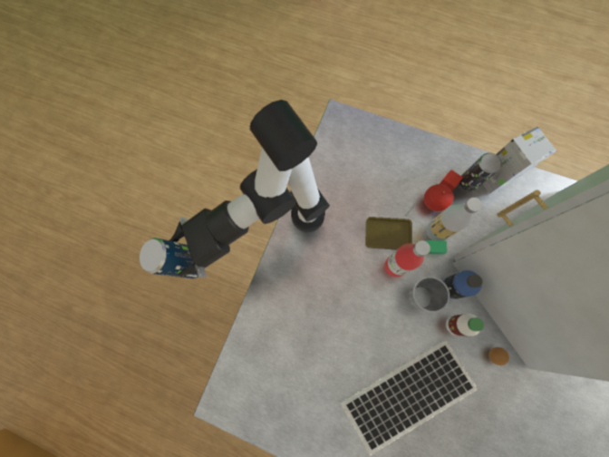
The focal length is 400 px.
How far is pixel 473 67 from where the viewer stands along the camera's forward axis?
215.2cm

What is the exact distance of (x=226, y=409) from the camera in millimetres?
982

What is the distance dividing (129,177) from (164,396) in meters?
1.067

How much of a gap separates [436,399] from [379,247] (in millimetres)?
383

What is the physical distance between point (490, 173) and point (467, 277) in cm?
25.8

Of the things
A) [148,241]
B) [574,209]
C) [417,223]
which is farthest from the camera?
[417,223]

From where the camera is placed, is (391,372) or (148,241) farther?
(391,372)

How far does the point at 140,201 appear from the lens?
6.383ft

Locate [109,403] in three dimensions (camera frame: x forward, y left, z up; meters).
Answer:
(1.713, 0.864, -0.771)

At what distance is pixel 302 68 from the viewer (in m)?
2.143

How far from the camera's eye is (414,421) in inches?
38.20

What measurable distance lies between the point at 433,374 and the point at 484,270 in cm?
27.7

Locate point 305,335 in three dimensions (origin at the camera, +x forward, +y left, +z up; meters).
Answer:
(1.030, -0.002, -0.271)

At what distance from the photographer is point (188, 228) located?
0.731 metres

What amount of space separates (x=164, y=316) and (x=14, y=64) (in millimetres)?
1683

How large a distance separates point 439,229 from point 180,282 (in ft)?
4.133

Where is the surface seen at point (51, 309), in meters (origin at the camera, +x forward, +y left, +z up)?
(1.806, 1.196, -0.383)

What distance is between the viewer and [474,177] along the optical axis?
1055mm

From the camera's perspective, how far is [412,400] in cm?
98.2

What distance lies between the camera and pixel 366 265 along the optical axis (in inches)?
42.42

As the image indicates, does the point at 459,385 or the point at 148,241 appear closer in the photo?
the point at 148,241

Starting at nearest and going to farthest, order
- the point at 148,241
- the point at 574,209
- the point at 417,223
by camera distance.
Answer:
the point at 574,209
the point at 148,241
the point at 417,223
